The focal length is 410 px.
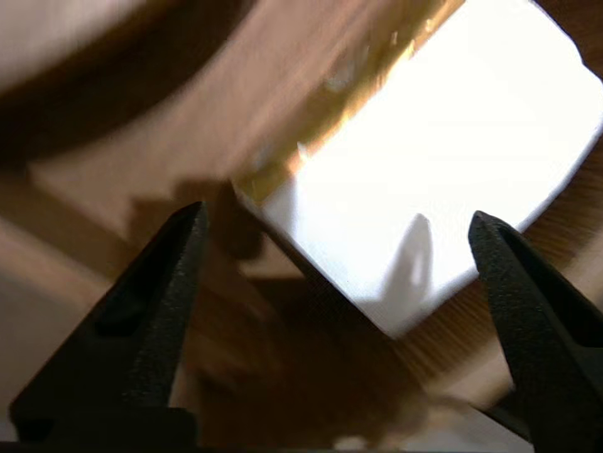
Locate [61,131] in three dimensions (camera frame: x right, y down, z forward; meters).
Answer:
(-0.115, -0.045, 0.197)

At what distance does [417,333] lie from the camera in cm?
18.4

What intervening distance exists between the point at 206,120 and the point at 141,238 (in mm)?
70

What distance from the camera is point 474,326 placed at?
6.72 inches

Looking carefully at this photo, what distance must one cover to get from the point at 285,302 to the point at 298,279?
1.6cm

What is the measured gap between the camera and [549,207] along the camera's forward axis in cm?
18.4

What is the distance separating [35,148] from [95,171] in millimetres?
28

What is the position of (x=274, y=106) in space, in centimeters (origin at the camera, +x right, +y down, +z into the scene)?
(-1.4, -6.3, 21.7)

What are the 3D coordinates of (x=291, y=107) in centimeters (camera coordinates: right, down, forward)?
(-0.5, -6.3, 21.8)

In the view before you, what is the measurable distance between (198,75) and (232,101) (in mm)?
20

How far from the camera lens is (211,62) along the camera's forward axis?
0.206 meters

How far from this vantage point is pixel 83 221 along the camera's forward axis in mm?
195

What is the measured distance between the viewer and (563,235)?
17.2cm

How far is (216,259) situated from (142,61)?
107mm

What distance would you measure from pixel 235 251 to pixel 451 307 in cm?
11.9

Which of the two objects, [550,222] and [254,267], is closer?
[550,222]

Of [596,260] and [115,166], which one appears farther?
[115,166]

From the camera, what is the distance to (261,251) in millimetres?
239

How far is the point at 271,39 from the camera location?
209mm

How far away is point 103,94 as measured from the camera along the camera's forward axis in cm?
19.8
